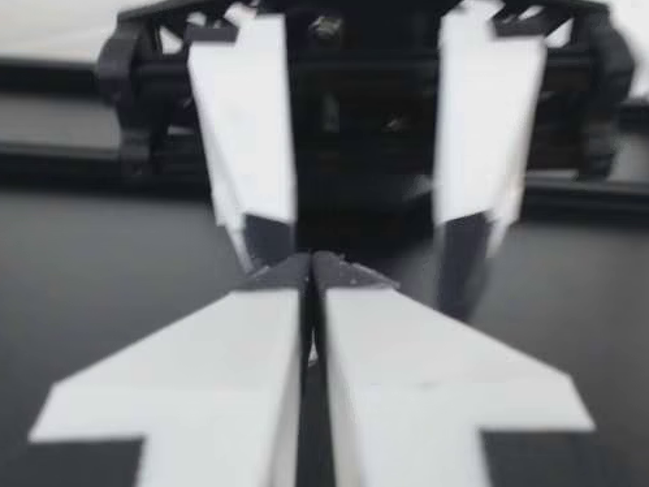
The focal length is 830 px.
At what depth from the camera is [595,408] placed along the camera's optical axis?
43.4 centimetres

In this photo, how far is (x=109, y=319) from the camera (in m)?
0.479

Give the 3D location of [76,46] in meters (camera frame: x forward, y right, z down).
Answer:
(0.822, -0.247, -0.196)

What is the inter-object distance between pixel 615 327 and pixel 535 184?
14.8 centimetres

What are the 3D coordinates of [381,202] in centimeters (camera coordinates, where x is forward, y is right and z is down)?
(57.5, 4.0, -2.8)

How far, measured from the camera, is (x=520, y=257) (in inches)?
21.65

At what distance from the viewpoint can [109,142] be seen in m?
0.663

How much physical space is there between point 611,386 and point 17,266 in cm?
35.9

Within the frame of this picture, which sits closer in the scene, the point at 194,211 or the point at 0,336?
the point at 0,336

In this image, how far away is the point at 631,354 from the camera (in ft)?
1.545

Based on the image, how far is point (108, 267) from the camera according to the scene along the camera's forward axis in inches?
20.54

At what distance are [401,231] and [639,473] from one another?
0.757 feet

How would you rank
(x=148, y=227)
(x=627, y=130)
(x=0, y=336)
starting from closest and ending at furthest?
(x=0, y=336) < (x=148, y=227) < (x=627, y=130)

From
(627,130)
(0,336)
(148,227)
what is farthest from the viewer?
(627,130)

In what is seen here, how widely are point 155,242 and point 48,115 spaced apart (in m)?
0.226

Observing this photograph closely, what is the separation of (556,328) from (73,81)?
493 mm

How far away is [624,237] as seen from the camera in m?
0.574

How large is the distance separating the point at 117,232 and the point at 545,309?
282mm

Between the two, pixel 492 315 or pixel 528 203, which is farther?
pixel 528 203

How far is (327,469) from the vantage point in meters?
0.393

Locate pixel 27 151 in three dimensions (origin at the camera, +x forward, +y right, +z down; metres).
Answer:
(0.613, -0.219, -0.068)

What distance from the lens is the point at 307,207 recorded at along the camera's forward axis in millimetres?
584
